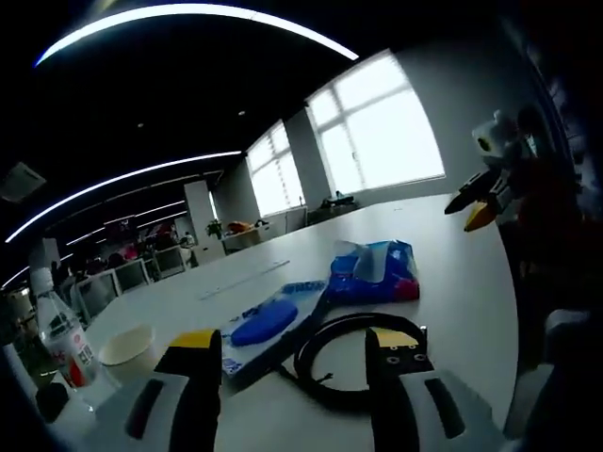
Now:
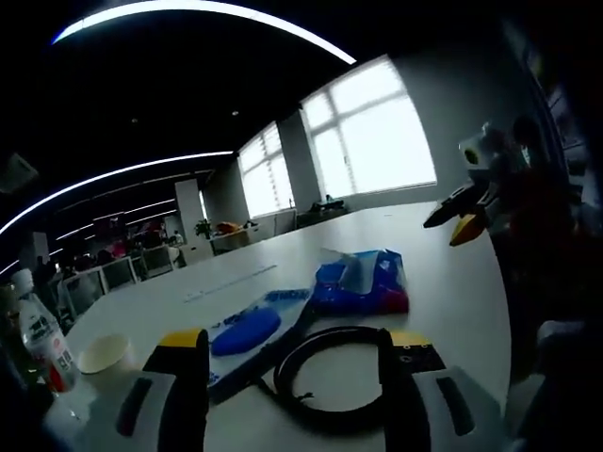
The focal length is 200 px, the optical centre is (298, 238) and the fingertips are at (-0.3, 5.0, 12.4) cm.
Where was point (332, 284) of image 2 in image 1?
[346, 274]
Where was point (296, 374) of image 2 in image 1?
[314, 359]
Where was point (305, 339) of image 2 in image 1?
[322, 326]
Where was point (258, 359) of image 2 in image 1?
[277, 347]
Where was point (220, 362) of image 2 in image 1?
[241, 351]
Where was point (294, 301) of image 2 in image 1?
[310, 292]
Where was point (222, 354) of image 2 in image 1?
[242, 344]
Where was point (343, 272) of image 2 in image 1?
[356, 263]
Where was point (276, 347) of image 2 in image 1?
[294, 336]
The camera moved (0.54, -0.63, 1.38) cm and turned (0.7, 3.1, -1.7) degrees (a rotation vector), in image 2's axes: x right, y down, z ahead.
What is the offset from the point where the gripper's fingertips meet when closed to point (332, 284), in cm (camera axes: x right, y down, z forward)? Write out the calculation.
Match in image 1: (346, 274)
Lens distortion: small
Corrected for the turn = (346, 274) rotated by (-0.7, -3.1, 1.7) degrees = (334, 277)
Shift in y = 277 - 284 = -7 px, too small to triangulate
Depth ~ 27.7 cm
Right of the camera ~ 4.8 cm
Down from the camera ~ 6.5 cm
From the fingertips = (right, down, depth) - fingertips = (4.8, 6.5, 27.7) - (-0.3, 5.0, 12.4) = (5.1, 1.5, 15.3) cm
Is that point where the fingertips would close? no
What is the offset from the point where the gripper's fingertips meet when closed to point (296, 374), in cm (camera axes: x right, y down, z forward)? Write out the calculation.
Match in image 1: (314, 359)
Lens distortion: too large to triangulate
Depth ~ 16.6 cm
Right of the camera ~ -0.2 cm
Down from the camera ~ 13.6 cm
From the fingertips = (right, down, depth) - fingertips = (-0.2, 13.6, 16.6) - (-0.3, 5.0, 12.4) = (0.1, 8.6, 4.2) cm
Is that point where the fingertips would close? no
